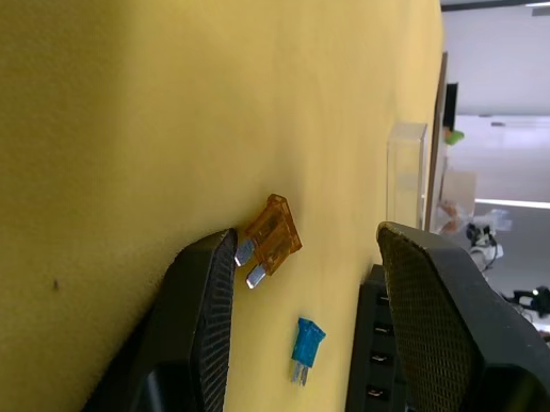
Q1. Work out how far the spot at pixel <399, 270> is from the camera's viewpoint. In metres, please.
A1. 0.087 m

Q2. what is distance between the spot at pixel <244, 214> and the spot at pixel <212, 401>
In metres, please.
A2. 0.046 m

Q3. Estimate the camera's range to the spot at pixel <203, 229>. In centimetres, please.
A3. 8.6 cm

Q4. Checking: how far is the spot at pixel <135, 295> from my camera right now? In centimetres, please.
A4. 6.9 cm

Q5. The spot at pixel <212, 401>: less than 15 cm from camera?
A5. Yes

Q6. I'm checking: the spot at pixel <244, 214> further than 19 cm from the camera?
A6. No

